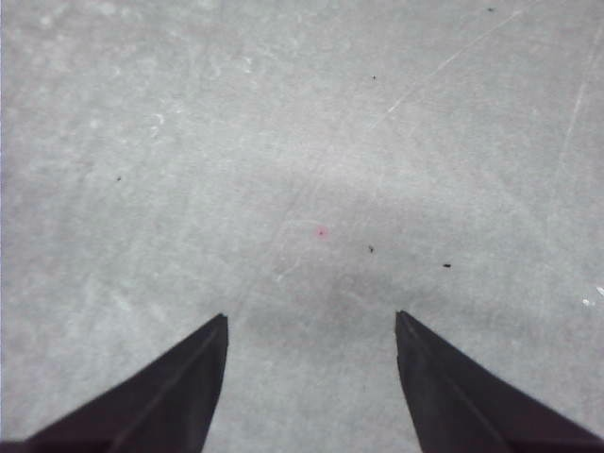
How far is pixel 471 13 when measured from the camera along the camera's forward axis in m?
0.381

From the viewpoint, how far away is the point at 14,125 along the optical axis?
34.0cm

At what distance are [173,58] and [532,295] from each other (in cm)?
33.5

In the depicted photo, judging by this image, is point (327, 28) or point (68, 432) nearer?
point (68, 432)

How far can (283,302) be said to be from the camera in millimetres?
286

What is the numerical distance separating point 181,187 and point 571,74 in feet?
1.080

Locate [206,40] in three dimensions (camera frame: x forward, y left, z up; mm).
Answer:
(372, 90, 161)

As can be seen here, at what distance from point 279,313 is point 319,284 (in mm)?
33

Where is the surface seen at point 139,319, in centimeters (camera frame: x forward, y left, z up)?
(28.2, 11.3, -6.2)

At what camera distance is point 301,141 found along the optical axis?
0.333 m

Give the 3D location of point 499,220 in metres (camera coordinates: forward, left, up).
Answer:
(0.307, -0.136, 0.004)

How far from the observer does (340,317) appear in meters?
0.282

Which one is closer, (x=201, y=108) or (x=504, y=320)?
(x=504, y=320)

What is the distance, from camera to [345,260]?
0.974 feet

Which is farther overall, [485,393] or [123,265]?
[123,265]

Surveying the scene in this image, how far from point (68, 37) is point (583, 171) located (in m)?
0.437

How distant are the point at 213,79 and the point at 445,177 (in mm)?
204

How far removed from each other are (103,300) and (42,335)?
4.2 cm

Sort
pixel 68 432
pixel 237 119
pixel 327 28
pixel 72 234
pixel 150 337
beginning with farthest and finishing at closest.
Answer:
pixel 327 28 → pixel 237 119 → pixel 72 234 → pixel 150 337 → pixel 68 432

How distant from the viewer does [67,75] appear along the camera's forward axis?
14.10 inches

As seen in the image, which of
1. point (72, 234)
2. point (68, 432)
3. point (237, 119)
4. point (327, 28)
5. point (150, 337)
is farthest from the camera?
point (327, 28)

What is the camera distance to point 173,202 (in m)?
0.314

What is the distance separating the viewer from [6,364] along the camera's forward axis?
0.892 feet
